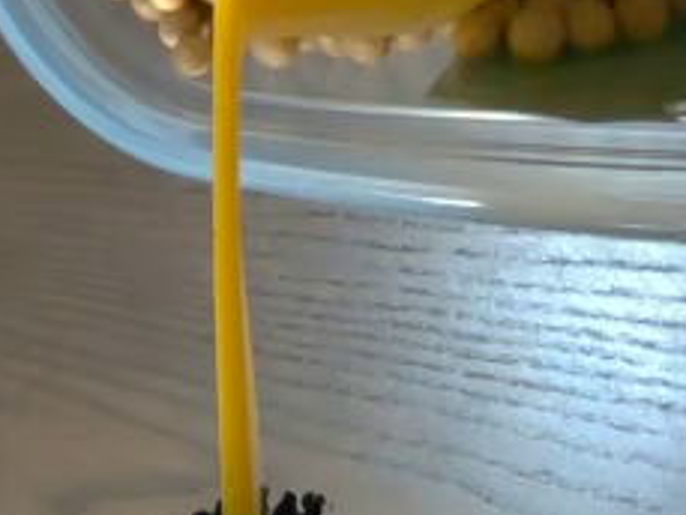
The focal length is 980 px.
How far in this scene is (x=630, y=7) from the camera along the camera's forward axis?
119mm

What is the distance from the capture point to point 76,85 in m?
0.130

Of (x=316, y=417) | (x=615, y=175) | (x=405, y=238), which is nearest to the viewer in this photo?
(x=615, y=175)

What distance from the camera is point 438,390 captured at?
8.95 inches

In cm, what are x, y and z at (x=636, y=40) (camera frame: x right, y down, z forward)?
(3.4, -2.6, 11.9)

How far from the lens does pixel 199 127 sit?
12.9 cm

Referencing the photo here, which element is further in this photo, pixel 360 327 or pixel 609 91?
pixel 360 327

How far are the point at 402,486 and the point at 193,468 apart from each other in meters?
0.071

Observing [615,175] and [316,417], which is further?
[316,417]

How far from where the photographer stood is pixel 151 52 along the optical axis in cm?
13.4

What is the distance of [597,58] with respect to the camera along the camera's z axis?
118 millimetres

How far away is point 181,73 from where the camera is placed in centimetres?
13.3

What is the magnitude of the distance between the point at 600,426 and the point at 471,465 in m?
0.035

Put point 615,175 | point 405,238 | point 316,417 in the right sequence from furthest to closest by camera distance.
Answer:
point 316,417, point 405,238, point 615,175

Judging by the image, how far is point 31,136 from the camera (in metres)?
0.250

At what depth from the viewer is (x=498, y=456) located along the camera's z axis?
0.229 metres

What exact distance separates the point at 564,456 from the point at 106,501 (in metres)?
0.165

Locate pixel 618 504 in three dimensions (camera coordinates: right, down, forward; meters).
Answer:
(0.059, 0.054, 0.219)

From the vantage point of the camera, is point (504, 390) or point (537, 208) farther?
point (504, 390)

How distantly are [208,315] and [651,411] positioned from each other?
109mm

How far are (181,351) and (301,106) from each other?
14.9cm

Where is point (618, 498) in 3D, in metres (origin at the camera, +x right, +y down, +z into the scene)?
(0.059, 0.052, 0.218)

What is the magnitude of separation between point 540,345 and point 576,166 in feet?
0.347
